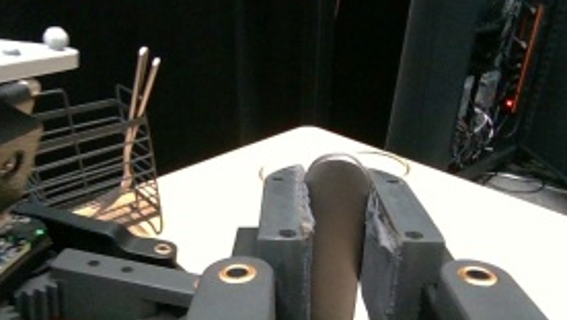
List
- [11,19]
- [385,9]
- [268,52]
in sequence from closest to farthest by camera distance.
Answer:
1. [11,19]
2. [385,9]
3. [268,52]

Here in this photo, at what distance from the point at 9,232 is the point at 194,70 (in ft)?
4.244

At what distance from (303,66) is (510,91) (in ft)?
3.110

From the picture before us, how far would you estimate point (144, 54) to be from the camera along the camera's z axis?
14.95 inches

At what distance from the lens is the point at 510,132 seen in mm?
1910

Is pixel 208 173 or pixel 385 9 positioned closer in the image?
pixel 208 173

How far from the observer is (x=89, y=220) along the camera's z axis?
155 mm

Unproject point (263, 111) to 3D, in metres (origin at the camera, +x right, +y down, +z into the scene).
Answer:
(-0.068, -0.170, 1.614)

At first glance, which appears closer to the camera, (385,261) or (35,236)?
(385,261)

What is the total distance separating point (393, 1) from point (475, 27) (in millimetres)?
287

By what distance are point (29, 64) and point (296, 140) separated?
587 millimetres

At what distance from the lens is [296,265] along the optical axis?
2.98 inches

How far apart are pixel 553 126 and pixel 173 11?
1.492 m

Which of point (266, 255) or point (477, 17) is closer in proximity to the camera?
point (266, 255)

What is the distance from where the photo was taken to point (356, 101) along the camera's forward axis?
1584 mm

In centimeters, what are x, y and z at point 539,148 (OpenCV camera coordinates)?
(107.7, -4.7, 184.8)

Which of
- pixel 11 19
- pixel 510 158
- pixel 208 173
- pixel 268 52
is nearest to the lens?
pixel 208 173

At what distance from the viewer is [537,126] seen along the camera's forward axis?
185.9 cm

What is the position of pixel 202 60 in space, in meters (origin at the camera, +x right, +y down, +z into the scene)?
(-0.245, -0.301, 1.390)

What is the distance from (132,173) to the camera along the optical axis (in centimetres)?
45.9

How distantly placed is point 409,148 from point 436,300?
5.582 feet

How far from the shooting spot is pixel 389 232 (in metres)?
0.083

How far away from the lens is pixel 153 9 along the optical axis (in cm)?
124.1
